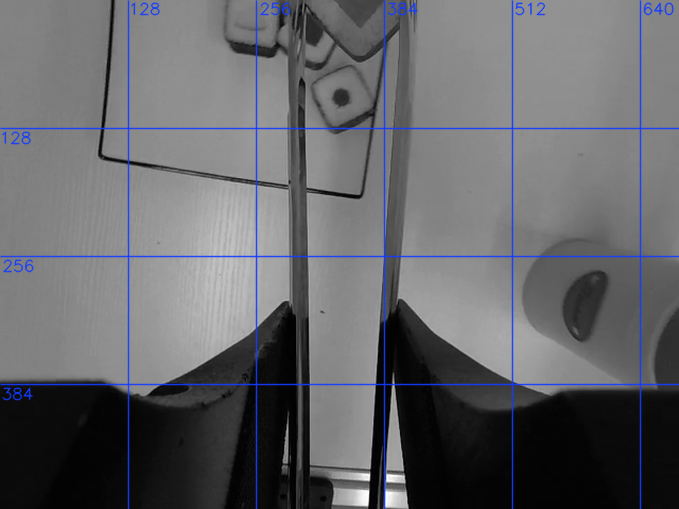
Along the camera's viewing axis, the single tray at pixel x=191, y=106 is 343 millimetres out.
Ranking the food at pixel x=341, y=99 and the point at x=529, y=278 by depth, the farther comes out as the point at x=529, y=278.
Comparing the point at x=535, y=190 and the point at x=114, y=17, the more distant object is the point at x=535, y=190.
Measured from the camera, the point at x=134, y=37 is 329 millimetres away.
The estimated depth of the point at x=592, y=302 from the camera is 318 millimetres.
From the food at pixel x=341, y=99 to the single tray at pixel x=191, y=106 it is 125 millimetres.
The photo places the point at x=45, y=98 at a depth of 332 millimetres.
